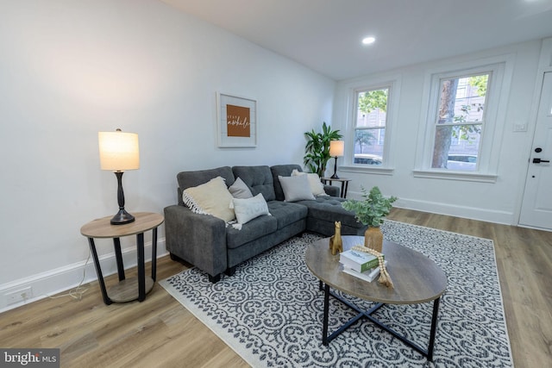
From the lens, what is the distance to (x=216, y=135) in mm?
2896

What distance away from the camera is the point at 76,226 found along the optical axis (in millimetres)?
1967

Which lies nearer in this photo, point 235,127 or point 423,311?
point 423,311

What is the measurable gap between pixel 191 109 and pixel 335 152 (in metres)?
2.62

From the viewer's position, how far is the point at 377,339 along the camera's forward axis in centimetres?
143

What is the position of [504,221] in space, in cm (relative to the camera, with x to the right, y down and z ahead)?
(351, 57, 359)

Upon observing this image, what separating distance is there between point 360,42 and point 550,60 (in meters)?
2.52

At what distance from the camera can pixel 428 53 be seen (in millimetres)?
3568

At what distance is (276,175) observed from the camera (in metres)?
3.34

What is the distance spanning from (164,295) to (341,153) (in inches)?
137

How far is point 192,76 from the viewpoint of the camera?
260cm

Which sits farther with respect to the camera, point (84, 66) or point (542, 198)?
point (542, 198)

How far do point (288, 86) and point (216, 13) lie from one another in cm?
161

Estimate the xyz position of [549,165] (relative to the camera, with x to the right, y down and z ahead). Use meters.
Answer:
(3.77, -0.26, 3.22)

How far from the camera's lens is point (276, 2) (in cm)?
228

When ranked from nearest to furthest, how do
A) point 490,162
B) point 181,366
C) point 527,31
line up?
point 181,366 < point 527,31 < point 490,162

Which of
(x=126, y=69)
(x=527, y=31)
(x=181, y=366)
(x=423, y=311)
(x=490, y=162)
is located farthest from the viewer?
(x=490, y=162)

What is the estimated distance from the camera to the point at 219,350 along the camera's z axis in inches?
53.8

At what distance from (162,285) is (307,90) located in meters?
3.77

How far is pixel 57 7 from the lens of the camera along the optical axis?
1.74 m

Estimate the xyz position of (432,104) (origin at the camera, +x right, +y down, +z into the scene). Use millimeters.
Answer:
(2705, -1371, 4047)

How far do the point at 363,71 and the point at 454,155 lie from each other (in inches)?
86.1

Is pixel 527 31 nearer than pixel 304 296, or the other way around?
pixel 304 296
